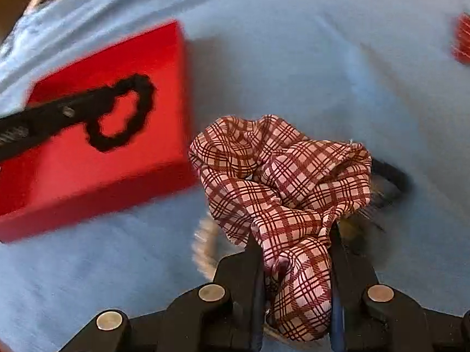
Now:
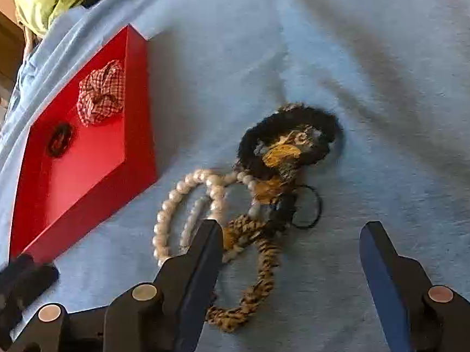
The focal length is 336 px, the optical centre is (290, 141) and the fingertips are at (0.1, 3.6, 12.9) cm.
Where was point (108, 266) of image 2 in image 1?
[123, 260]
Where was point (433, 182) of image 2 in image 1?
out of view
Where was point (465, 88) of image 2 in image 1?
out of view
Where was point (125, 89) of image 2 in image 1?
[171, 85]
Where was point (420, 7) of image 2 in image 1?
out of view
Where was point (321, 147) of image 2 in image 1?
[388, 193]
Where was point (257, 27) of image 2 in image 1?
[319, 68]
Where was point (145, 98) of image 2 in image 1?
[185, 101]
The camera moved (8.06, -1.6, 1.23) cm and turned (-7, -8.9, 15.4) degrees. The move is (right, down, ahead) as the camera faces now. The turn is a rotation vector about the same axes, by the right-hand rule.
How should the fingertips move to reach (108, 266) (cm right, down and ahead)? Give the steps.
In image 1: (123, 260)
Lens distortion: too large to triangulate
Depth by eye ≈ 23.0 cm
Right of the camera ≈ -14.8 cm
Down from the camera ≈ 10.1 cm
From the fingertips = (right, down, depth) − fingertips = (-14.8, 10.1, 23.0) − (0.1, 3.6, 12.9) = (-14.9, 6.5, 10.1) cm
Between the fingers? no
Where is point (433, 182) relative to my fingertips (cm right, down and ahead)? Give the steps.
In image 1: out of view, so can't triangulate
Depth by eye ≈ 15.0 cm
Right of the camera ≈ 6.9 cm
Down from the camera ≈ 2.0 cm
From the fingertips = (right, down, depth) − fingertips = (6.9, 2.0, 15.0) − (0.1, 3.6, 12.9) = (6.8, -1.6, 2.1) cm
Between the fingers? no
